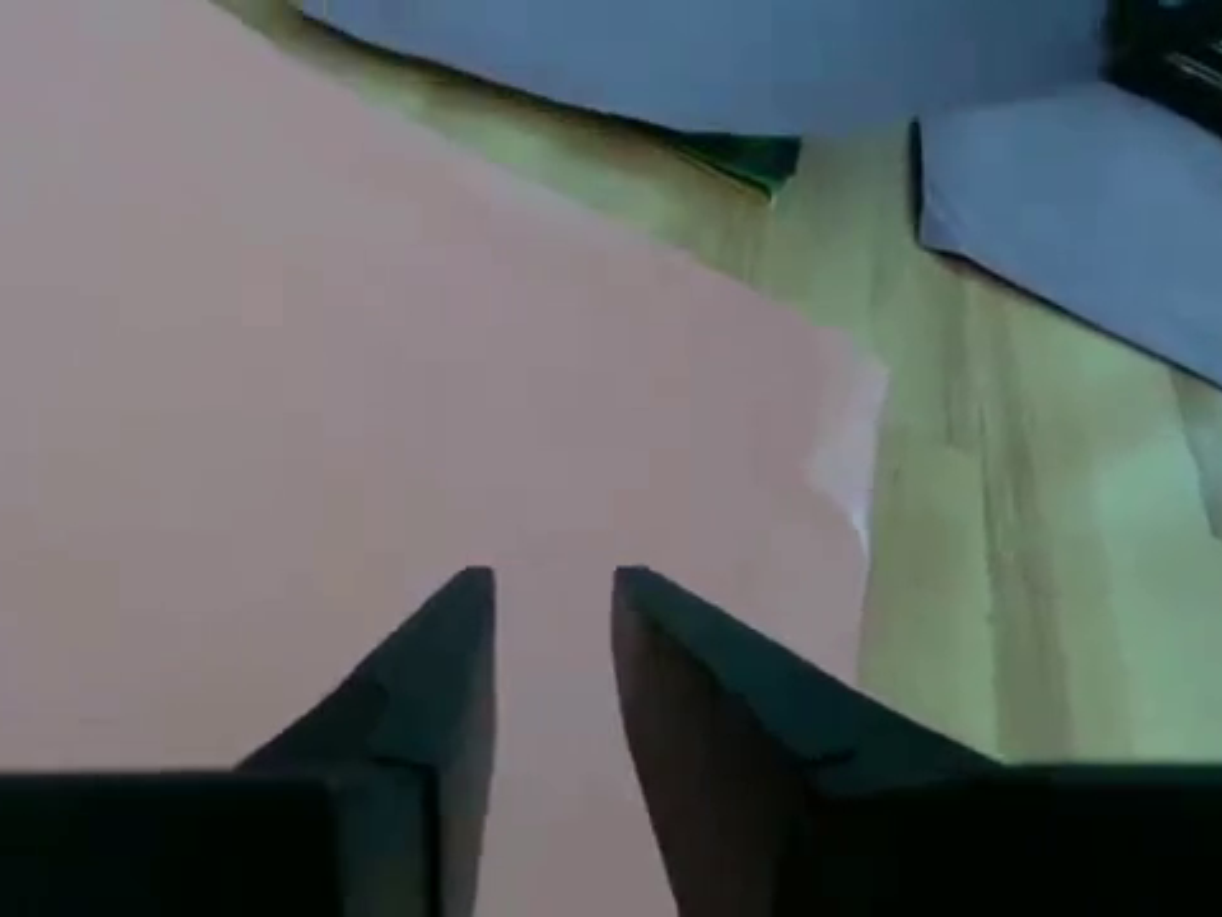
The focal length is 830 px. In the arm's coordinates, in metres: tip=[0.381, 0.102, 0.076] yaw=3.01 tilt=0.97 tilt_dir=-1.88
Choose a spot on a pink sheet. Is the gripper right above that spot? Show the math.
Pink sheet: at (161, 365)
Where the gripper would land: (448, 762)
Offset right in the picture: about -0.076 m
Offset up in the picture: about 0.086 m
Picture right, in the arm's axes = (cos(yaw), sin(yaw)) = (cos(3.01), sin(3.01)) = (-0.991, 0.131)
Picture up, in the arm's axes = (-sin(yaw), cos(yaw)) = (-0.131, -0.991)
Move = offset right * picture right + offset up * picture up = -0.076 * (-0.991, 0.131) + 0.086 * (-0.131, -0.991) = (0.064, -0.095) m
Goal = tip + move = (0.381, 0.102) + (0.064, -0.095) = (0.445, 0.007) m
Distance to move = sqrt(0.064^2 + (-0.095)^2) = 0.115 m
Lined up (within 0.02 m)? 0.115 >= 0.02, so no
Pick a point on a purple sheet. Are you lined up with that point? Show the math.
Purple sheet: at (1088, 194)
Where the gripper would land: (448, 762)
Offset right in the picture: about 0.291 m
Offset up in the picture: about 0.275 m
Picture right, in the arm's axes = (cos(yaw), sin(yaw)) = (cos(3.01), sin(3.01)) = (-0.991, 0.131)
Picture up, in the arm's axes = (-sin(yaw), cos(yaw)) = (-0.131, -0.991)
Move = offset right * picture right + offset up * picture up = 0.291 * (-0.991, 0.131) + 0.275 * (-0.131, -0.991) = (-0.324, -0.234) m
Goal = tip + move = (0.381, 0.102) + (-0.324, -0.234) = (0.057, -0.132) m
Distance to move = sqrt((-0.324)^2 + (-0.234)^2) = 0.400 m
Lined up (within 0.02 m)? 0.400 >= 0.02, so no
